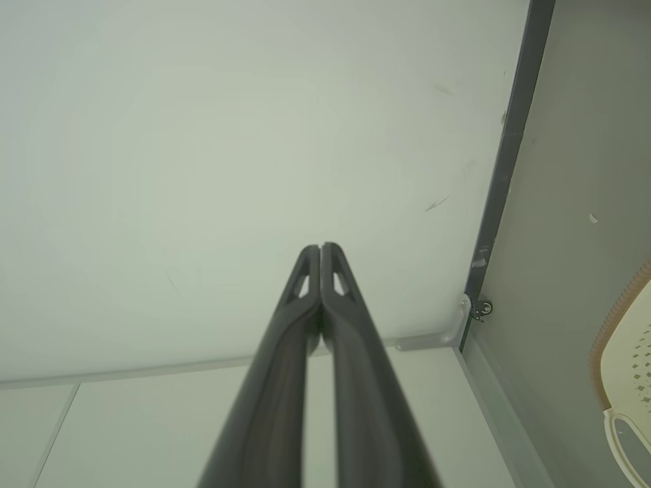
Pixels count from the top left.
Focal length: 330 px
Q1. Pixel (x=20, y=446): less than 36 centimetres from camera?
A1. no

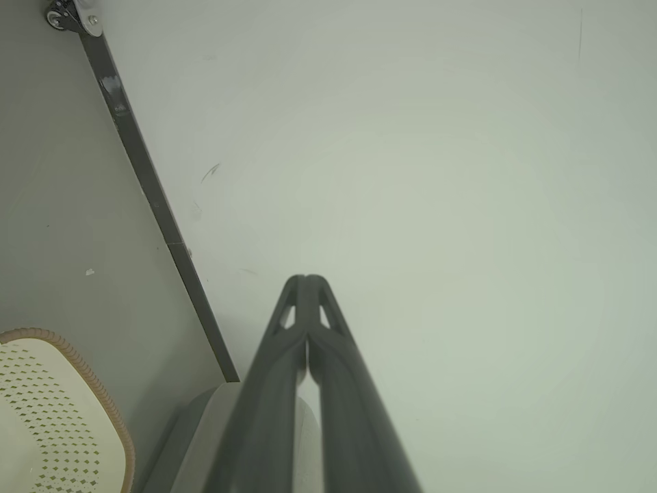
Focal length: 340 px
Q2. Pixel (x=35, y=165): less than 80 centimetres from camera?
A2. yes

